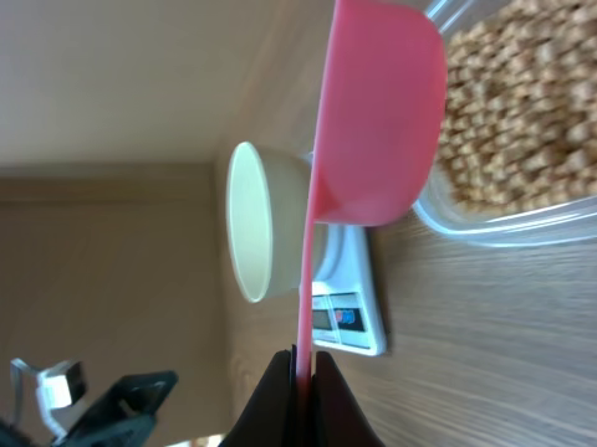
Query: pixel (171,147) further than 200 centimeters from cam
Yes or no?
Result: No.
Query: pixel (171,186) further than 48 centimeters from cam
Yes or no?
Result: Yes.
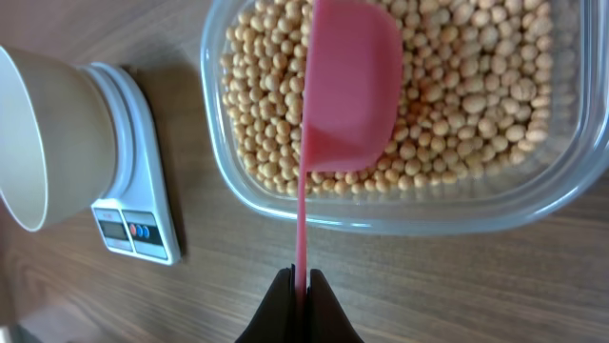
Query: pixel (280,211) further than 7.1 centimeters from cam
Yes or no?
Result: Yes.
Query: pixel (36,214) further than 50 centimeters from cam
Yes or no?
Result: No.
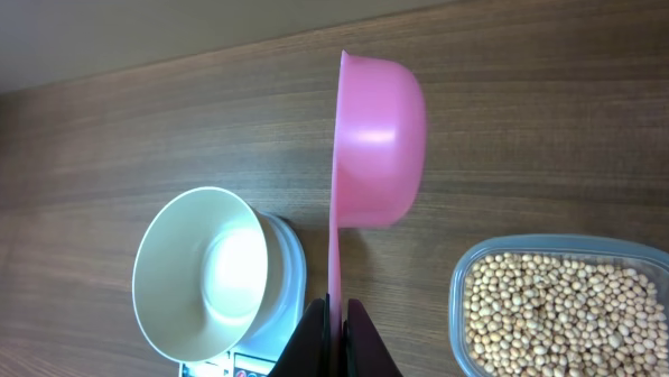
Query: pixel (26,203) further than 30 centimeters from cam
Yes or no?
Result: Yes.
Query: pixel (443,189) further than 20 centimeters from cam
Yes or no?
Result: Yes.
